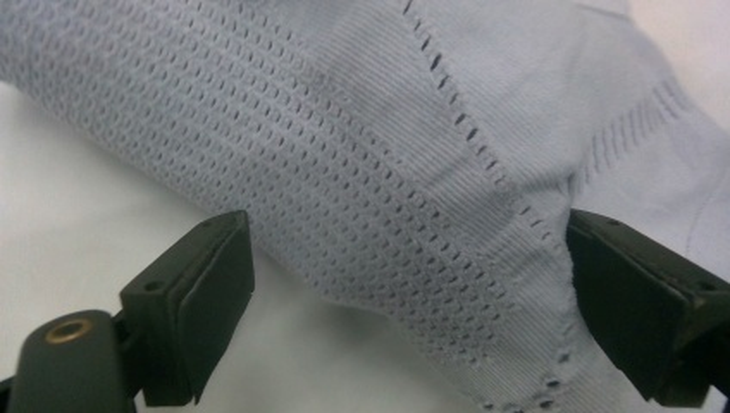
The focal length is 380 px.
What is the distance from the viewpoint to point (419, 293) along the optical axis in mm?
81

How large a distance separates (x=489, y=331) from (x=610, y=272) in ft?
0.087

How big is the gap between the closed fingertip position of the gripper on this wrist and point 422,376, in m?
0.056

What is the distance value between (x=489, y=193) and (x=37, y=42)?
0.101m

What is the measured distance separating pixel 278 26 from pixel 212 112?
2.2 centimetres

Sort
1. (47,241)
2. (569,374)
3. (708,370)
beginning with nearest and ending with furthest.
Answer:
1. (708,370)
2. (569,374)
3. (47,241)

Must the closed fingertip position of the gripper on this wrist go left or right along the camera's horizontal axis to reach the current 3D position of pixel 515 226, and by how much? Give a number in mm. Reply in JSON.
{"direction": "right", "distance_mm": 21}

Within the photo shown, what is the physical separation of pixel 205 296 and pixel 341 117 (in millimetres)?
43

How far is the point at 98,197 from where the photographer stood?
0.111m

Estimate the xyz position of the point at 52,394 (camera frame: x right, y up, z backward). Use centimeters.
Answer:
(-4.1, -2.4, -4.8)

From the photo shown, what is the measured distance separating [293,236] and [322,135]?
29 millimetres

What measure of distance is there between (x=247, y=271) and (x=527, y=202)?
63mm

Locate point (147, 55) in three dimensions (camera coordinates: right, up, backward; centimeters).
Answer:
(-5.1, 3.6, -8.7)

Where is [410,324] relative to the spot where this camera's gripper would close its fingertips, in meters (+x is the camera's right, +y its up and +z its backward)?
(0.001, -0.020, 0.028)

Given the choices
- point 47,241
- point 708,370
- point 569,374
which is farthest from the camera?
point 47,241

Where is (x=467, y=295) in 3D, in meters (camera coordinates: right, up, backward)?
(0.021, -0.019, -0.078)

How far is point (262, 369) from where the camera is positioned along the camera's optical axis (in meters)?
0.114

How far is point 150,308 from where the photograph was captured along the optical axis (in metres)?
0.062

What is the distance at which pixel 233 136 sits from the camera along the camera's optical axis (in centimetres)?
8.5

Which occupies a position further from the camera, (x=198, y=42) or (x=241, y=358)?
(x=241, y=358)

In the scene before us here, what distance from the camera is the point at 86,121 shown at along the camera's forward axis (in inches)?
3.33

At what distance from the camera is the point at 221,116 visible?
0.258 ft

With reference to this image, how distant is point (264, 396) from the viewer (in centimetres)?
11.3

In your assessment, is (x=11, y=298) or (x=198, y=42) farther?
(x=11, y=298)

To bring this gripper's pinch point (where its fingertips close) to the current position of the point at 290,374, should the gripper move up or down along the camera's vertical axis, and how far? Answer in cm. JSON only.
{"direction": "down", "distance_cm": 4.5}

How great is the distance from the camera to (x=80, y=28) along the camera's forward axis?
86 mm

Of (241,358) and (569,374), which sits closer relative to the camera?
(569,374)
